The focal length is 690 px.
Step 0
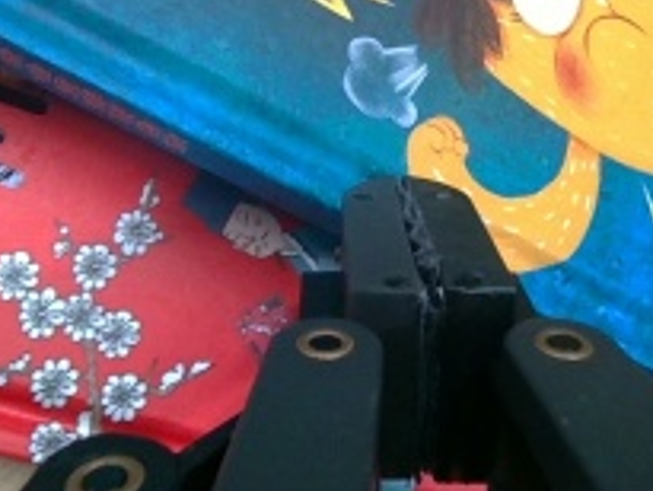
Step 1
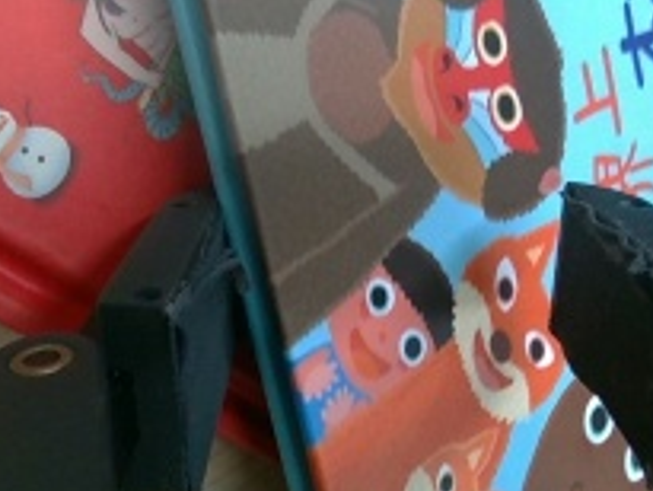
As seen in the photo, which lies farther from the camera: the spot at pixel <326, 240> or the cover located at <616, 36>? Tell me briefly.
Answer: The cover located at <616, 36> is further.
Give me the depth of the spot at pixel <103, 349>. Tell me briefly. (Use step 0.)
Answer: Maybe 0.108 m.
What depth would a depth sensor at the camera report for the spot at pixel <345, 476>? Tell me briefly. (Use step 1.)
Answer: 0.094 m or so.
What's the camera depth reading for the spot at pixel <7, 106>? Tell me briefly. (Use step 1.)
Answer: I'd say 0.090 m.
